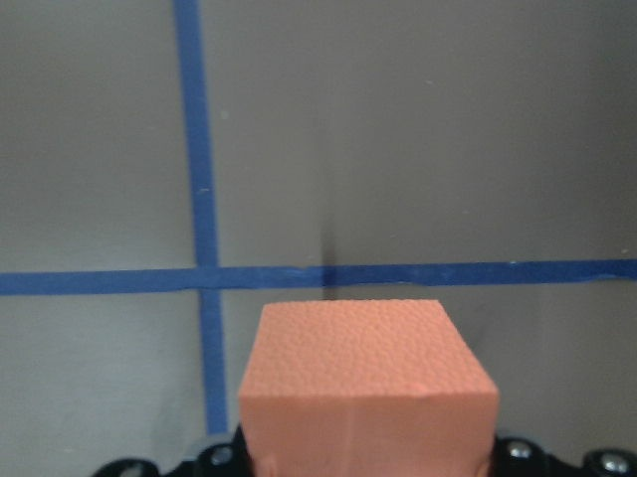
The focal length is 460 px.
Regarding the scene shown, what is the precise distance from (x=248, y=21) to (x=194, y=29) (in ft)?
0.069

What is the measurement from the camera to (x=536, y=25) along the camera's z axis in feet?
0.590

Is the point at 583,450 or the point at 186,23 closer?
the point at 186,23

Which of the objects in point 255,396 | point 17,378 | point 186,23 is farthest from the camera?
point 17,378

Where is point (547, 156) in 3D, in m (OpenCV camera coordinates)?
(0.093, -0.034, 0.188)

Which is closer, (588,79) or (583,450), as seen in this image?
(588,79)

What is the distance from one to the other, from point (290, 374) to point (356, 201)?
96 millimetres

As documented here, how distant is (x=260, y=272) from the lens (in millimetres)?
194

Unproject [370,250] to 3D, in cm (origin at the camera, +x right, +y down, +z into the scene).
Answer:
(2.1, 0.5, 19.3)

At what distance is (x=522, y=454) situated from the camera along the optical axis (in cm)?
10.8

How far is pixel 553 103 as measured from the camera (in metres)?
0.185

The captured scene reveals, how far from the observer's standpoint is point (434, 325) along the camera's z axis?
136 mm

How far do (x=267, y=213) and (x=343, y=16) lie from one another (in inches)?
3.25

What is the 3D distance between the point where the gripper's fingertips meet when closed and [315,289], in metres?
0.053

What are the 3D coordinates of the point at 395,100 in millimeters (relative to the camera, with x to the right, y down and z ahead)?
(30, -56, 184)

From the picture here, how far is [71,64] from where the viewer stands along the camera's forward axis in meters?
0.181

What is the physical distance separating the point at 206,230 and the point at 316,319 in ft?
0.243

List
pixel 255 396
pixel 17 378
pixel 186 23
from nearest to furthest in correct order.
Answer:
pixel 255 396, pixel 186 23, pixel 17 378

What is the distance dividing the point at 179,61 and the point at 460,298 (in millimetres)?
150

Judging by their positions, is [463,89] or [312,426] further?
[463,89]

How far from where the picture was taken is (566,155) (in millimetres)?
188

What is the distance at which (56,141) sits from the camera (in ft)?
0.608

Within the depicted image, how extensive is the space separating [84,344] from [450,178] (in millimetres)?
170

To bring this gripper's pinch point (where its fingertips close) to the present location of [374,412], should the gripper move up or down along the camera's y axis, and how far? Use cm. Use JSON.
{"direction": "up", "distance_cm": 2.0}

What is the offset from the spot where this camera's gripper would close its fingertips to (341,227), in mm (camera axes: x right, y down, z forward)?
(-3, -63, 31)

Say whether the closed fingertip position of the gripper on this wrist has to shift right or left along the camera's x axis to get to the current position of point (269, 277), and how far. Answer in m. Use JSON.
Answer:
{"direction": "left", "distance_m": 0.033}

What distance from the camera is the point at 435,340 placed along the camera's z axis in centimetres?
12.6
